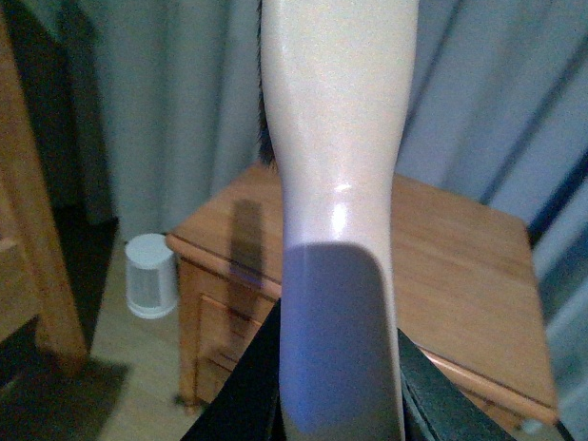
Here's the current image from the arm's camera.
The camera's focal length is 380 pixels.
Depth check: is the small white canister in front of the surface at (156, 430) from the camera's point of view?
No.
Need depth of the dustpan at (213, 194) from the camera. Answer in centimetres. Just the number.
Not in this picture.
Where in the image do you see a wooden nightstand, and how far from the camera (in centimetres)?
(443, 260), 54.2 cm
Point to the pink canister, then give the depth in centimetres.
Not found.
